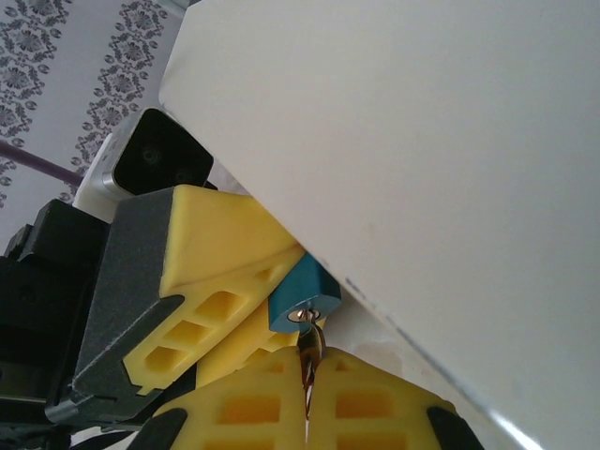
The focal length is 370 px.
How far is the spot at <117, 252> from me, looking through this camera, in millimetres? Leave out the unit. 105
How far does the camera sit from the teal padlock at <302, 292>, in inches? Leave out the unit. 3.8
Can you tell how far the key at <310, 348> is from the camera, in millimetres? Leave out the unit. 89
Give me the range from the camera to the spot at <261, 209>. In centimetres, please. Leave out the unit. 9.7
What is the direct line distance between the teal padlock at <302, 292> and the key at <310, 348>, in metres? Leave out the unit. 0.014
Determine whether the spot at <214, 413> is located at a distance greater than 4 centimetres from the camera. Yes
